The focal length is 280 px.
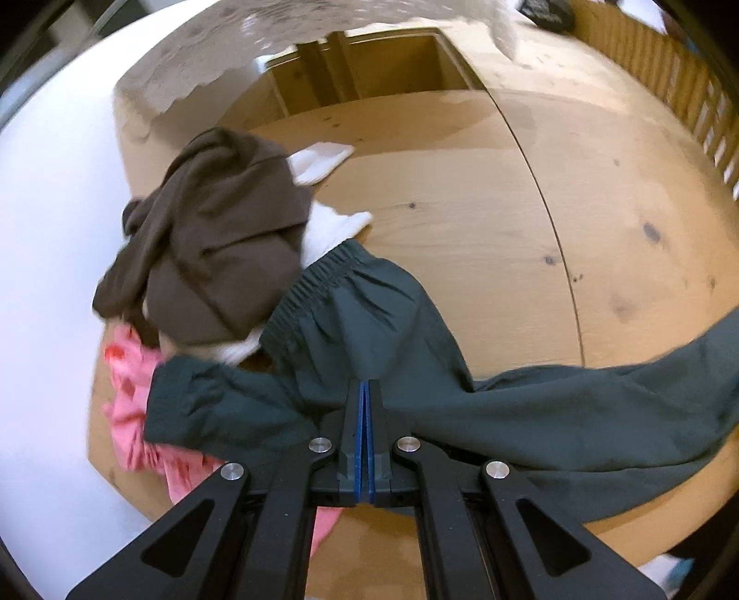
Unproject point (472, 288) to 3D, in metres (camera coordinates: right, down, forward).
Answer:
(0.092, -0.022, 0.230)

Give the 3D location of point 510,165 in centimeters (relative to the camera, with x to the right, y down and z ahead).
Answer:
(16.9, -17.0, 26.4)

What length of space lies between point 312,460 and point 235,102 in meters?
0.961

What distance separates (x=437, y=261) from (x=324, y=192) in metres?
0.168

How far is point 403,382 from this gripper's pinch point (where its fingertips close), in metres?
0.062

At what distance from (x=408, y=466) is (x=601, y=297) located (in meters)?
0.239

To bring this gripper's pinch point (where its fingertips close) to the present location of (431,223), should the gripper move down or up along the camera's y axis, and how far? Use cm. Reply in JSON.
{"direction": "up", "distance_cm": 12.3}

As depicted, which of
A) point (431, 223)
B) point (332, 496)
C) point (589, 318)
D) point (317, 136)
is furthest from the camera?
point (317, 136)

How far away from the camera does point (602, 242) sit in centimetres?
20.3

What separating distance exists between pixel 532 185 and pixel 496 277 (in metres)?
0.130

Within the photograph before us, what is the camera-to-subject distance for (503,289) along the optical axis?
0.222m

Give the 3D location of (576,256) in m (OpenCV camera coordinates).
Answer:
(0.200, -0.053, 0.209)

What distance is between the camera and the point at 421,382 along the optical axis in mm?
189

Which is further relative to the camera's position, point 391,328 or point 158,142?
point 158,142

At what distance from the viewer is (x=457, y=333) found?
0.220 meters

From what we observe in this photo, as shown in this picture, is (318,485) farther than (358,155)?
No

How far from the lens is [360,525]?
7.01 inches

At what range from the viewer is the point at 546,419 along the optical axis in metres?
0.157

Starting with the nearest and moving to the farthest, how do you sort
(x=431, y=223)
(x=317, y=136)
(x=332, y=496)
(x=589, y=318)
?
1. (x=332, y=496)
2. (x=589, y=318)
3. (x=431, y=223)
4. (x=317, y=136)

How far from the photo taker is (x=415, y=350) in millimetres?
196

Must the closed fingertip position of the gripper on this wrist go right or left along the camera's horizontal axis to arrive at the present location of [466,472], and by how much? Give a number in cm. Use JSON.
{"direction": "right", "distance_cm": 2.9}

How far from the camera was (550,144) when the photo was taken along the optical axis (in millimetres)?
259

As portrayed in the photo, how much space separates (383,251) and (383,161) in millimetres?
138

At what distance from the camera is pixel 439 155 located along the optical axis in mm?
297

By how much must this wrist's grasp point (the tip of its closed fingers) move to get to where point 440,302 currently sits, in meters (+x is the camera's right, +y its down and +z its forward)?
(0.064, -0.044, 0.103)

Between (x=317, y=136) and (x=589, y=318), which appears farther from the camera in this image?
(x=317, y=136)

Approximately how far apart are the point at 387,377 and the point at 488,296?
0.114 metres
